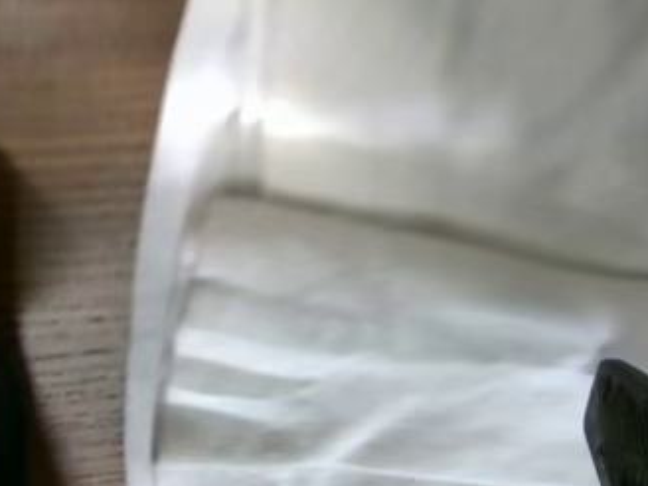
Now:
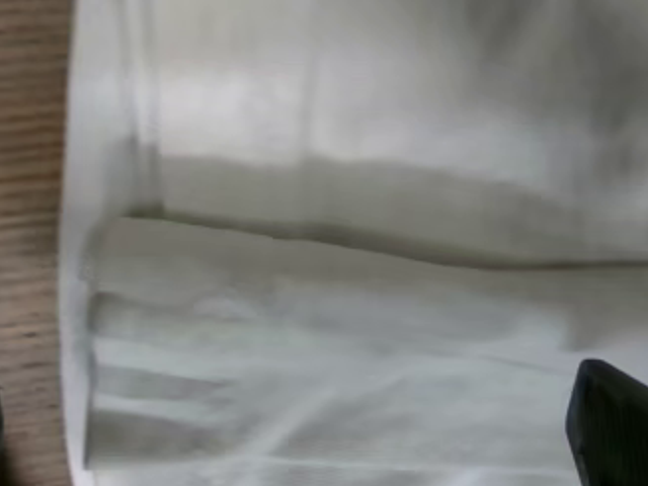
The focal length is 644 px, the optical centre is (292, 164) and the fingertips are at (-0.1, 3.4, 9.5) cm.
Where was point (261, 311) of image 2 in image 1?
[361, 307]
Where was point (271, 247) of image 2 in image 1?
[376, 239]
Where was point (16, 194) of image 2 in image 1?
[98, 166]
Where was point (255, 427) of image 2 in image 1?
[334, 432]
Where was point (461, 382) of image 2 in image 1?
[557, 395]
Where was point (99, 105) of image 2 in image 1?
[206, 74]
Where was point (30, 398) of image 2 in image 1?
[88, 386]
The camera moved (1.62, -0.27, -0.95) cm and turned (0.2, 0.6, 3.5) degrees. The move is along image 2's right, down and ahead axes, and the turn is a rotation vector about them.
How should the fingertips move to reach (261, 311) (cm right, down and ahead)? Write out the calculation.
In image 1: (361, 307)
Lens distortion: small
With the camera's turn undone = (361, 307) rotated by (-0.2, -0.6, -3.5) degrees = (363, 305)
Shift in x = 363 − 261 = 102 px
Pixels from centre = 363 − 292 = 71 px
Depth = (focal length × move right − pixels from centre × move ahead) ÷ shift = (644 × 1.62 − 71 × (-0.95)) ÷ 102 = (1043.28 − (-67.45)) ÷ 102 = 1110.73 ÷ 102 = 10.9 cm
Right of the camera = (x − centre x) × depth ÷ focal length = (261 − 292) × 10.9 ÷ 644 = -0.5 cm
Down from the camera = (y − centre y) × depth ÷ focal length = (311 − 164) × 10.9 ÷ 644 = 2.5 cm
Offset = (right, down, depth) − fingertips = (-0.5, 2.5, 10.9) − (-0.1, 3.4, 9.5) = (-0.4, -0.9, 1.4) cm
Between the fingers? no
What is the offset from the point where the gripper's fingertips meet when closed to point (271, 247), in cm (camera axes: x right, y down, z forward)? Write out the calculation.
In image 1: (376, 239)
Lens distortion: small
With the camera's turn undone = (376, 239) rotated by (-0.2, -0.6, -3.5) degrees = (374, 236)
Shift in x = 374 − 271 = 103 px
Pixels from centre = 374 − 292 = 82 px
Depth = (focal length × move right − pixels from centre × move ahead) ÷ shift = (644 × 1.62 − 82 × (-0.95)) ÷ 103 = (1043.28 − (-77.9)) ÷ 103 = 1121.18 ÷ 103 = 10.9 cm
Right of the camera = (x − centre x) × depth ÷ focal length = (271 − 292) × 10.9 ÷ 644 = -0.4 cm
Down from the camera = (y − centre y) × depth ÷ focal length = (247 − 164) × 10.9 ÷ 644 = 1.4 cm
Offset = (right, down, depth) − fingertips = (-0.4, 1.4, 10.9) − (-0.1, 3.4, 9.5) = (-0.3, -2.0, 1.4) cm
Between the fingers? no
